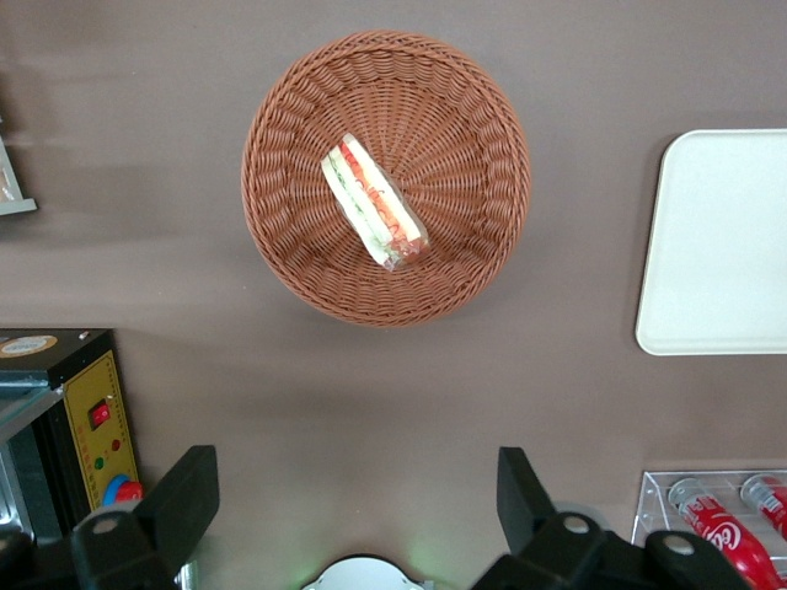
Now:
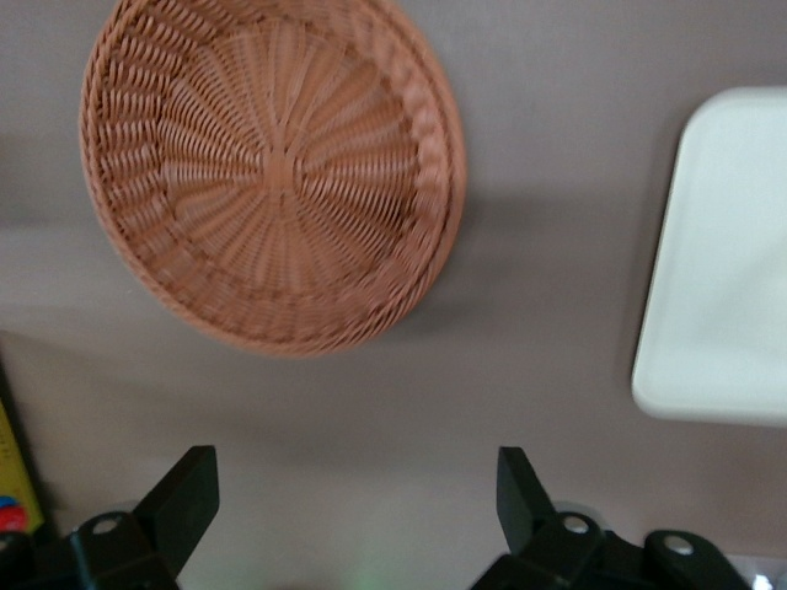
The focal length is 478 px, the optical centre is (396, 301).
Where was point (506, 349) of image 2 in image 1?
[545, 317]
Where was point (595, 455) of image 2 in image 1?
[610, 397]
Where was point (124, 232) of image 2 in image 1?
[267, 234]
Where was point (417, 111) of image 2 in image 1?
[489, 141]
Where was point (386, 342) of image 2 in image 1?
[455, 317]
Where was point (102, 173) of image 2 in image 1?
[256, 190]
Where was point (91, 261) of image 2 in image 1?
[214, 263]
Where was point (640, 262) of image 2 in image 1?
[638, 247]
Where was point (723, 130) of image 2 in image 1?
[689, 155]
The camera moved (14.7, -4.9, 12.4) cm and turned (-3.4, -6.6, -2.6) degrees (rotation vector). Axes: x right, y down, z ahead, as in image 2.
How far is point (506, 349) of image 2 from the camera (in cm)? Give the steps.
Match in image 1: (545, 317)
Lens distortion: small
Corrected for the turn = (545, 317) rotated by (3.4, 6.6, 2.6) degrees = (608, 297)
Disparity in x = 608 - 506 = 102 px
Pixels from centre = 608 - 396 = 212 px
Depth = (focal length × move right - pixels from centre × move ahead) / disparity = (478 × 14.7 - 212 × 12.4) / 102 = (7026.6 - 2628.8) / 102 = 4397.8 / 102 = 43.1 cm
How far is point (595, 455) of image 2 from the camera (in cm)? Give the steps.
Match in image 1: (610, 397)
Lens distortion: small
Corrected for the turn = (610, 397) rotated by (3.4, 6.6, 2.6) degrees = (673, 384)
Disparity in x = 673 - 595 = 78 px
Pixels from centre = 673 - 396 = 277 px
Depth = (focal length × move right - pixels from centre × move ahead) / disparity = (478 × 14.7 - 277 × 12.4) / 78 = (7026.6 - 3434.8) / 78 = 3591.8 / 78 = 46.0 cm
